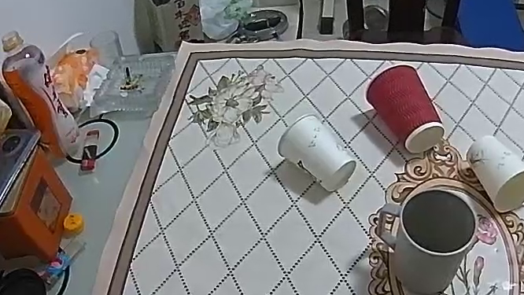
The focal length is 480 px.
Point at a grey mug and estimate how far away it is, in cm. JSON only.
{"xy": [436, 223], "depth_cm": 51.8}
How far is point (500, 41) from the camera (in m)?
1.667
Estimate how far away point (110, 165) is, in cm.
72.0
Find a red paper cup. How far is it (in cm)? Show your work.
Position in the image: (396, 92)
Endpoints: (384, 71), (425, 150)
Size in the image = √((425 - 384)² + (150 - 71)²) = 89 px
Physical size ≈ 12.7 cm
Depth = focal length · physical size / size in the image = 480 · 12.7 / 89 = 68.5 cm
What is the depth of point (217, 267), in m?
0.590
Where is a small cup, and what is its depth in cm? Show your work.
Position in the image: (309, 141)
Endpoints: (288, 128), (351, 174)
Size in the image = √((351 - 288)² + (174 - 128)²) = 78 px
Physical size ≈ 10.2 cm
Depth = focal length · physical size / size in the image = 480 · 10.2 / 78 = 62.8 cm
